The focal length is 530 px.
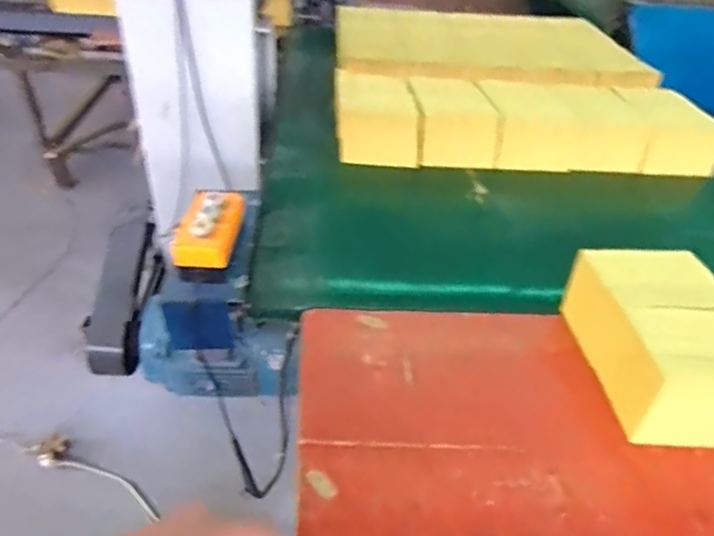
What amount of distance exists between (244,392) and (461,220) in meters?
0.710

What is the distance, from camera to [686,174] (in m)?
1.180

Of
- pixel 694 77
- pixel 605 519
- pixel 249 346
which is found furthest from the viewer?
pixel 694 77

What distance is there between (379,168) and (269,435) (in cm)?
87.5

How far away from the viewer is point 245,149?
1332 mm

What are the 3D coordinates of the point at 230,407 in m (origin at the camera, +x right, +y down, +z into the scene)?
(-0.364, 0.398, 1.526)

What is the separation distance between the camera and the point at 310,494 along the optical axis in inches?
22.39

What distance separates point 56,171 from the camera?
6.942ft

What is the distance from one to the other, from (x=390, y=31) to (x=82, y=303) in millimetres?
1270

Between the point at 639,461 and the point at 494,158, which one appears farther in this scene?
the point at 494,158

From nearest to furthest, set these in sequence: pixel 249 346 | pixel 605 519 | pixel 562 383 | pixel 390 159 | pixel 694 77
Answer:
pixel 605 519 < pixel 562 383 < pixel 390 159 < pixel 249 346 < pixel 694 77

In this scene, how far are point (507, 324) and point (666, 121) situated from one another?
735 mm

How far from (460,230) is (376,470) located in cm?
64.0

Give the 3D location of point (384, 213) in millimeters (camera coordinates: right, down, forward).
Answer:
(56, -114, 1122)

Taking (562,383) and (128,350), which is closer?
(562,383)

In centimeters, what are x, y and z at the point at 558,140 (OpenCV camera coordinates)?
(42.8, -27.2, 115.6)

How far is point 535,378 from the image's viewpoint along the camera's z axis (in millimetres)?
701

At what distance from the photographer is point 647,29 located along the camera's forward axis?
1.966 m

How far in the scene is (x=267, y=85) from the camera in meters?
1.384

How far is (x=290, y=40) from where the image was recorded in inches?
65.97

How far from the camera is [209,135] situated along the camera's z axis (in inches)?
51.22

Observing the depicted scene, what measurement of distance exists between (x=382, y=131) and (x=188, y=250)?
0.528 m

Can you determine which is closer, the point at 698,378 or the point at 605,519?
the point at 605,519
